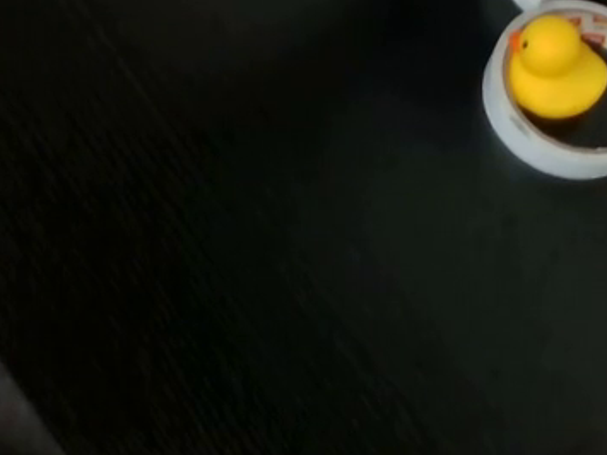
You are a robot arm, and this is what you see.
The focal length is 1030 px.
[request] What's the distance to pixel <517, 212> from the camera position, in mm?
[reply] About 506 mm from the camera.
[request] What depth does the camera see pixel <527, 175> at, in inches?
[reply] Approximately 20.3 in.
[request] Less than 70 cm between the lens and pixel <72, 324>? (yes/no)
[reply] Yes
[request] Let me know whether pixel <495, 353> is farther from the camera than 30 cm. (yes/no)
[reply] Yes
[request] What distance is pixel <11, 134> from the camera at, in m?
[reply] Maybe 0.485 m.
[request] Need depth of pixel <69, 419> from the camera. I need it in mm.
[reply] Looks like 440 mm.
